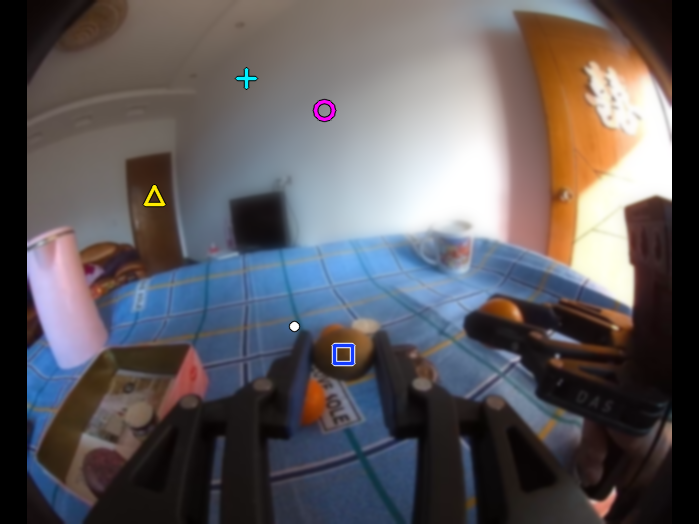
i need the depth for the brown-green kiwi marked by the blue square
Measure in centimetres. 10.3 cm
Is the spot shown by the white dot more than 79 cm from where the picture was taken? no
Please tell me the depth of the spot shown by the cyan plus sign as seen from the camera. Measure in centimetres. 169.9 cm
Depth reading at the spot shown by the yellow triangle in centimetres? 314.9 cm
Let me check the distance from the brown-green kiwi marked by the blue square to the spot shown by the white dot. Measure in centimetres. 24.3 cm
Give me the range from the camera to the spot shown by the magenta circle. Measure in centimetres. 136.1 cm
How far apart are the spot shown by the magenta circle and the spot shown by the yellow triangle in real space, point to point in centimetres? 357.0 cm
